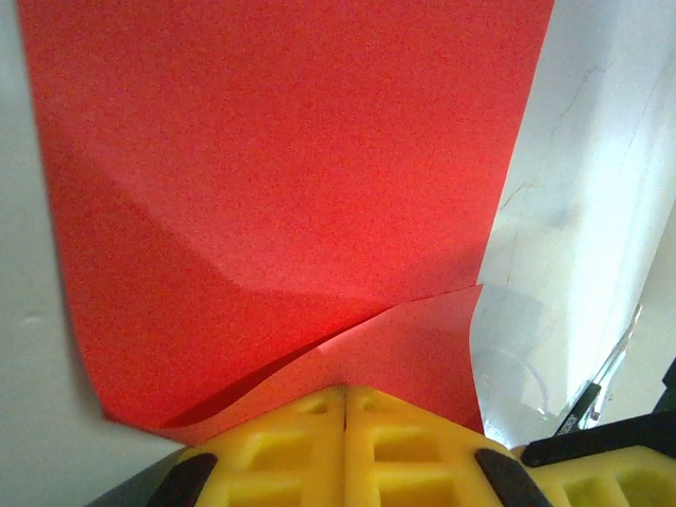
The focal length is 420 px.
The sheet at <285, 181> and the spot at pixel <548, 190>: which one is nearer to the camera? That's the sheet at <285, 181>.
The spot at pixel <522, 317> and the spot at pixel <528, 16>: which one is nearer to the camera? That's the spot at pixel <528, 16>.
The spot at pixel <147, 468> and the spot at pixel <455, 374>: which one is nearer to the camera? That's the spot at pixel <147, 468>.
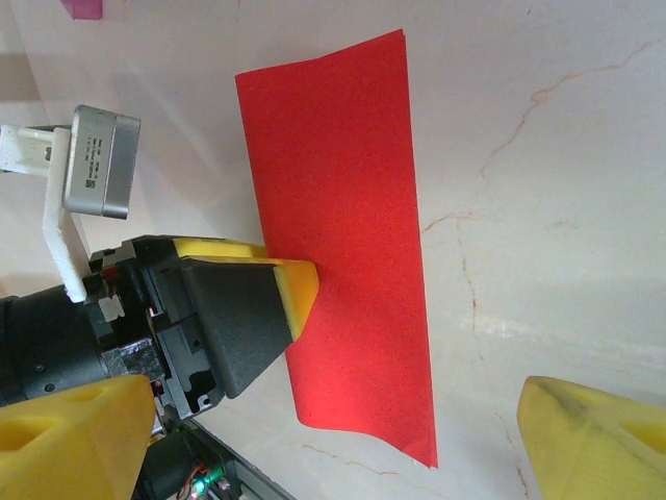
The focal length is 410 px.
The spot at pixel <589, 345> and the sheet at <343, 188>: which one is nearer to the camera? That's the spot at pixel <589, 345>.
The spot at pixel <360, 235> and the spot at pixel <239, 63>: which one is nearer to the camera? That's the spot at pixel <360, 235>.
The spot at pixel <100, 165> and the spot at pixel <412, 436>: which one is nearer to the camera? That's the spot at pixel <100, 165>.
